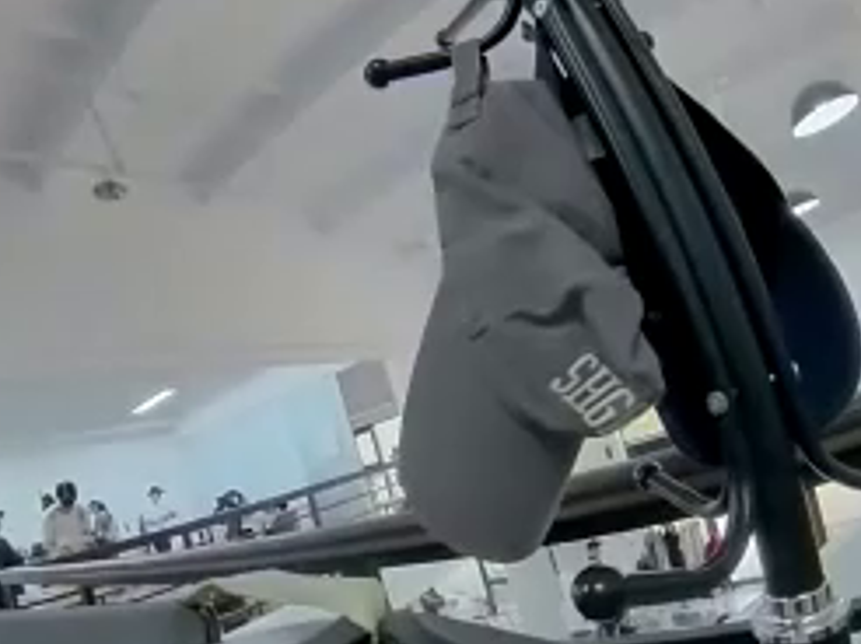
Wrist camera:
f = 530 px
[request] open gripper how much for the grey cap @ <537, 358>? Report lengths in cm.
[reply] 9.8 cm
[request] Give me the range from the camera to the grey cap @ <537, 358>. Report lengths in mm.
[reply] 238 mm
